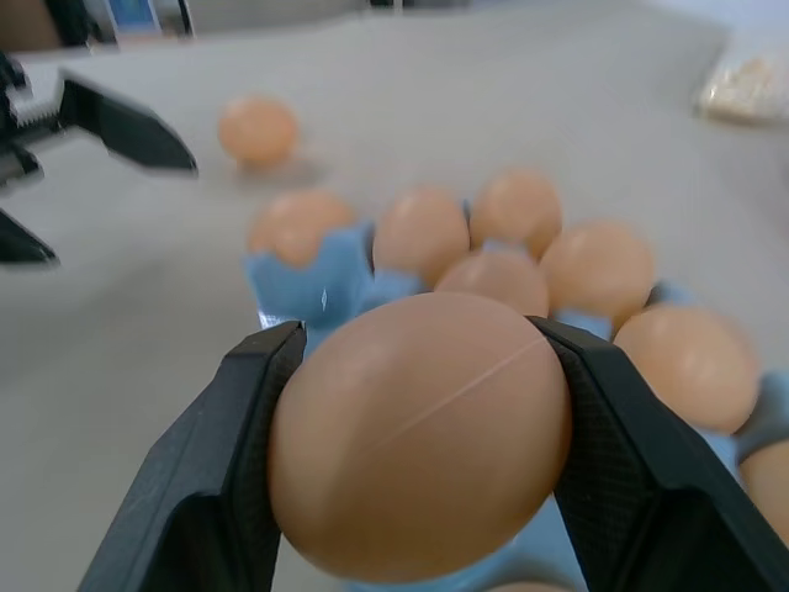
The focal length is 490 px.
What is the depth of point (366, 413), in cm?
6.5
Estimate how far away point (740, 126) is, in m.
0.37
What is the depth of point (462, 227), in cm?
21.1
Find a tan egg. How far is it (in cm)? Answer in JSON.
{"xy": [421, 428], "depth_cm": 6.5}
